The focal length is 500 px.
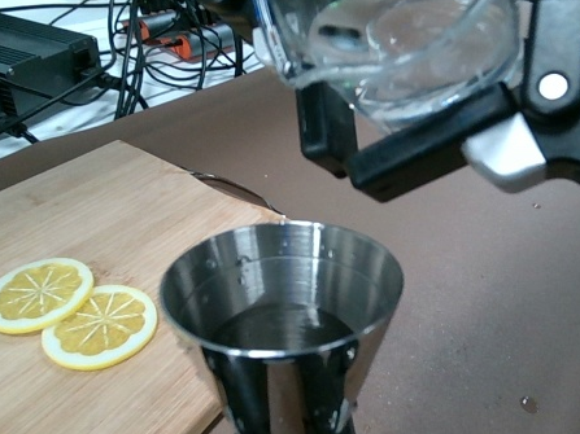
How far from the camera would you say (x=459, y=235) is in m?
0.413

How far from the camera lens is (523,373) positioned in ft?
0.993

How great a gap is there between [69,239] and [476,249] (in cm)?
30.4

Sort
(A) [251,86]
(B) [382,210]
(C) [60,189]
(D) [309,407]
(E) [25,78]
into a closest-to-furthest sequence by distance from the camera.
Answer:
1. (D) [309,407]
2. (C) [60,189]
3. (B) [382,210]
4. (E) [25,78]
5. (A) [251,86]

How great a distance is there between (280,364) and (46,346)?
23.4cm

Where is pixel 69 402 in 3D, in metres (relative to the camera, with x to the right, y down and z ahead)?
(-0.108, 0.091, 0.251)

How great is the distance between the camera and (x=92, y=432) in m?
0.239

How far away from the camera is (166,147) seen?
48.8 cm

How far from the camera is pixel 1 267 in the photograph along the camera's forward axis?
324 millimetres

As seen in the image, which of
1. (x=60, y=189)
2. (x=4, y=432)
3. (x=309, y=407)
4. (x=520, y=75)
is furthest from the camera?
(x=60, y=189)

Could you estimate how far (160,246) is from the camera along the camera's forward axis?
0.349 m

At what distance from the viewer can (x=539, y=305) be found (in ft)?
1.156

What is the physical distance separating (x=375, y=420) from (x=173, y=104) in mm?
409

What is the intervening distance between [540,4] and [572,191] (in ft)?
1.449

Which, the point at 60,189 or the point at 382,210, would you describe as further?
the point at 382,210

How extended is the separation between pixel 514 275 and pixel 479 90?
0.303 meters

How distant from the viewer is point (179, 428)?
0.244 m

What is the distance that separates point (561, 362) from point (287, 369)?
29.8cm

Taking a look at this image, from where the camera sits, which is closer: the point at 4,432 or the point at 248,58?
the point at 4,432

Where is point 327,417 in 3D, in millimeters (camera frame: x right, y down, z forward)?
(7, 39, 96)

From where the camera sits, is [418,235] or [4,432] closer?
[4,432]

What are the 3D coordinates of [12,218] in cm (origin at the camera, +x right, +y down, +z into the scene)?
(-19.2, 0.1, 36.4)

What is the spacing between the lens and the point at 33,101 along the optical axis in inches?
19.70
